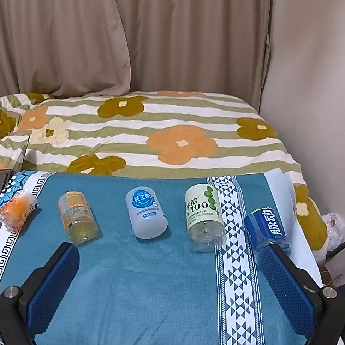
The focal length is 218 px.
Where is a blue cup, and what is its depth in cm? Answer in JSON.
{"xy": [266, 229], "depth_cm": 31.6}
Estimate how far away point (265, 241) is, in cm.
30.5
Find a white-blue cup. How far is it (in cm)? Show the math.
Location: (145, 212)
Edge pixels: (139, 186), (153, 238)
Size in the image = √((153 - 139)² + (238 - 186)²) = 54 px
Real size ≈ 9.2 cm
Distance from the camera = focal length · real size / size in the image = 218 · 9.2 / 54 = 37.1 cm
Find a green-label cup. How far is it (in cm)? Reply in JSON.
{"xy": [203, 217], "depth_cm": 33.4}
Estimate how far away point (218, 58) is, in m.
1.226
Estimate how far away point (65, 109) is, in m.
1.106
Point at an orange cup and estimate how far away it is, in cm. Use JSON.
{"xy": [17, 213], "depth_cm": 34.7}
